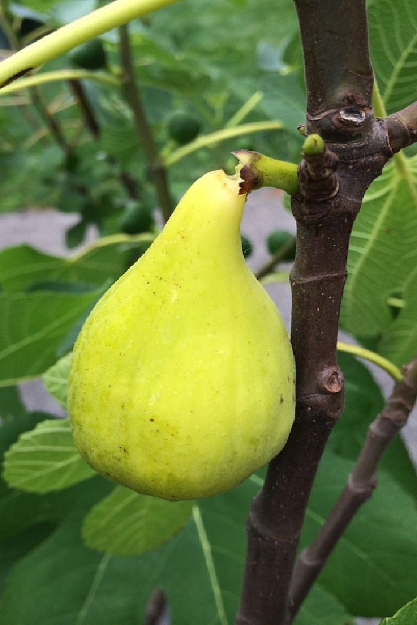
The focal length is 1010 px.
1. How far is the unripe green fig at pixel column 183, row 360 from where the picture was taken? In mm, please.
235 mm
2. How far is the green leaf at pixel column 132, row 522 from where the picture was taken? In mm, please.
333 mm
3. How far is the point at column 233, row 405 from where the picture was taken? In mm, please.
235 mm
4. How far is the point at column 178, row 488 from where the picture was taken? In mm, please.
240 mm
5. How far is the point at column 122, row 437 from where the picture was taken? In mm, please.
238 mm
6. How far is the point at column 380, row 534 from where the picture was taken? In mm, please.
340 mm
